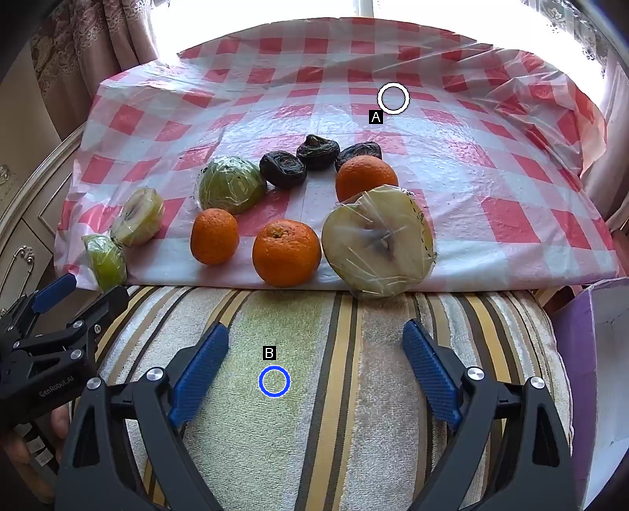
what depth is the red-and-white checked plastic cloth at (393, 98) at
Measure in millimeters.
The red-and-white checked plastic cloth at (393, 98) sits about 335 millimeters away.
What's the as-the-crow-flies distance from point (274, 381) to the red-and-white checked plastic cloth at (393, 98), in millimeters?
438 millimeters or so.
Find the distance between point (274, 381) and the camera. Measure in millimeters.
Estimated at 93 millimeters.
